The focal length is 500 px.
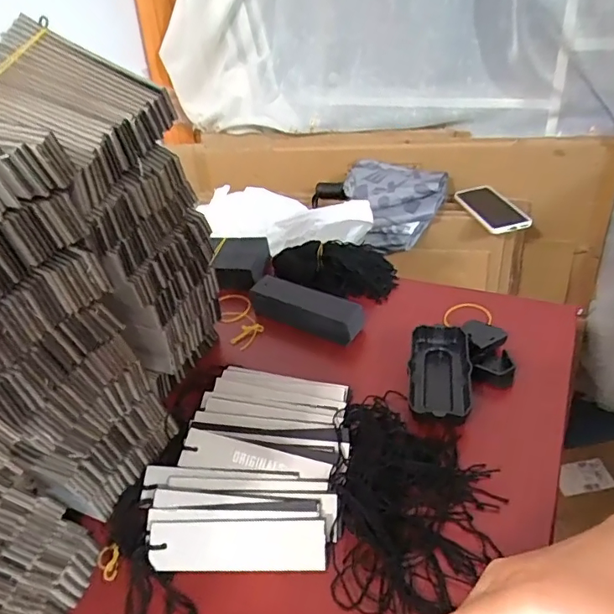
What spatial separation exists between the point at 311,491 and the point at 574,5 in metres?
0.78

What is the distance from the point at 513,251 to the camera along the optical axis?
0.96m

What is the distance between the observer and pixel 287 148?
3.606 feet

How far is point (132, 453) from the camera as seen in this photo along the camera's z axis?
404 mm

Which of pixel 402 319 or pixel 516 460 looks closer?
pixel 516 460

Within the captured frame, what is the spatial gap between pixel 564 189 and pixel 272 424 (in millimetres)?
779

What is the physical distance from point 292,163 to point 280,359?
71.9cm

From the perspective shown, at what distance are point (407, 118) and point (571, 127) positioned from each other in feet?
1.06

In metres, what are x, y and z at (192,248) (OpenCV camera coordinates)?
(-0.101, -0.051, 0.442)

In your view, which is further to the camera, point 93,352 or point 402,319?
point 402,319

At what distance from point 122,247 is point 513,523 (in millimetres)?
343

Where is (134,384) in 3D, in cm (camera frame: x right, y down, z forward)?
(-13.3, 6.0, 38.5)

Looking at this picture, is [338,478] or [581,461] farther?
[581,461]

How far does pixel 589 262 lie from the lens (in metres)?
0.99

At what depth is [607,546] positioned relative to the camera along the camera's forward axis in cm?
23.6

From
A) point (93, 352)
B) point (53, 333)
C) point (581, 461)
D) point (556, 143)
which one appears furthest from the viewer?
point (581, 461)

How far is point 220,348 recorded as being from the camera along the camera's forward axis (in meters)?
0.54

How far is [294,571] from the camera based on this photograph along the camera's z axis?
0.34m

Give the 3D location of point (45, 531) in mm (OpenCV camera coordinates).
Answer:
(-163, 140, 313)

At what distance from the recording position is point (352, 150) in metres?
1.04

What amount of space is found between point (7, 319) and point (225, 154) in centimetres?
96.4

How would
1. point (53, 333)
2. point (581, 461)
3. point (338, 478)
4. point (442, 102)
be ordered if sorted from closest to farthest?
1. point (53, 333)
2. point (338, 478)
3. point (442, 102)
4. point (581, 461)

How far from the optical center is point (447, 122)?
3.362ft
